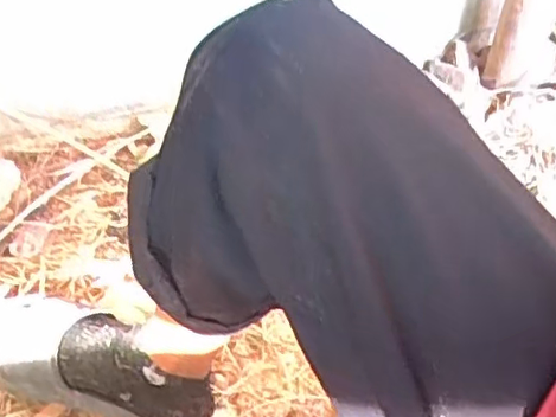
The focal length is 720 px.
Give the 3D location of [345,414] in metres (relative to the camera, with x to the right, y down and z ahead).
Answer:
(0.036, 0.109, 0.383)

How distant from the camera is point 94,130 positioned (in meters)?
0.92

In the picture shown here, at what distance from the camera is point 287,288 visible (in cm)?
35.2

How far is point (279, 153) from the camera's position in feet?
1.08

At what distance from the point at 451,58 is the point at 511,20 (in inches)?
5.32

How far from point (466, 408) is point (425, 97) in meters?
0.15

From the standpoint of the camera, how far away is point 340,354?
0.35 metres

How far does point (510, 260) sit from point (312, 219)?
0.10 m

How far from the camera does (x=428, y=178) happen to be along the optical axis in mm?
347

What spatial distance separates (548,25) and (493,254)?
941 mm

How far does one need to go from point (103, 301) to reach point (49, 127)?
0.24 metres

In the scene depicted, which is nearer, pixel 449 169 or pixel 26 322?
pixel 449 169

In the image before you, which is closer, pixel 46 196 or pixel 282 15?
pixel 282 15

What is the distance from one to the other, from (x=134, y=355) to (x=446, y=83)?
25.40 inches

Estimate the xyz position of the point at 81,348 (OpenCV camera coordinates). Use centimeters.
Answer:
(-18.0, 12.8, 65.0)

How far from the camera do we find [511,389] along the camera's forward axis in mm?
342

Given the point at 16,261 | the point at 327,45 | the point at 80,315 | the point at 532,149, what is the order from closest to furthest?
the point at 327,45 → the point at 80,315 → the point at 16,261 → the point at 532,149

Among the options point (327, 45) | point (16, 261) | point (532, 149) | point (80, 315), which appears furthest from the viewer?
point (532, 149)

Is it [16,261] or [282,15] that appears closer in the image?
[282,15]

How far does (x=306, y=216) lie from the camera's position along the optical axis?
0.34m

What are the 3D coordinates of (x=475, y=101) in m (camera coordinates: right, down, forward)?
(0.280, -0.152, 1.028)

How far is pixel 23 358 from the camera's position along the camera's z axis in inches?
26.45

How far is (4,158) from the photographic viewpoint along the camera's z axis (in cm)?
88.7
